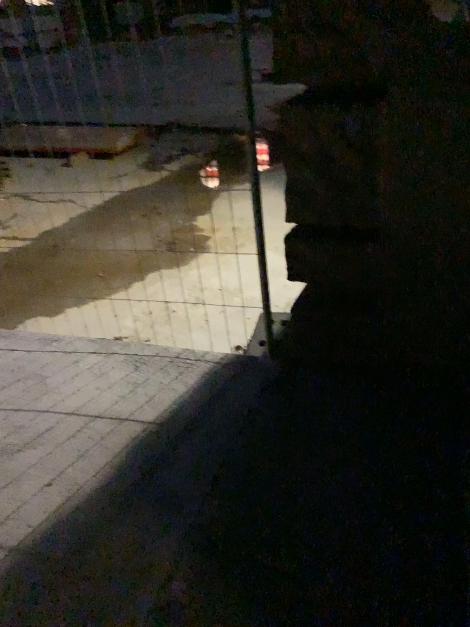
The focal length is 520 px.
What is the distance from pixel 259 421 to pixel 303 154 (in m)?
1.04

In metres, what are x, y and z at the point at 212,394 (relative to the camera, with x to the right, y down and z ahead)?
(-0.09, 0.38, 2.24)

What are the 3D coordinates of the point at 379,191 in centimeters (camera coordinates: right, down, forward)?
(51, -41, 184)

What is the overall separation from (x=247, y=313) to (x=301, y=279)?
1290 millimetres

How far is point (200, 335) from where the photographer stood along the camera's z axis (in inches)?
127

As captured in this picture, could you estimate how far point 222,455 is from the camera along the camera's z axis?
6.32ft

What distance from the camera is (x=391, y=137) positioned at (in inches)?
68.0

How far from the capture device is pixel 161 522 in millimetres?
1704

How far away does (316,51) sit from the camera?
1719 millimetres

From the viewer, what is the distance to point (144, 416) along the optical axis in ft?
7.13

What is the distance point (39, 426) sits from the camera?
2.22 metres

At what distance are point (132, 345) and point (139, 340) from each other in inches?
16.0

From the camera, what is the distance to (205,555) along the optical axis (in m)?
1.57

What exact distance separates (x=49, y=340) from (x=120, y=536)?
4.72 ft

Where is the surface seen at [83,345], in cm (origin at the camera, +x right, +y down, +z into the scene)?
(-79, 20, 273)

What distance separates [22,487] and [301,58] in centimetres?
182

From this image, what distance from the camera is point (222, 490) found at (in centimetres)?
178

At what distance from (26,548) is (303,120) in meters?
1.73
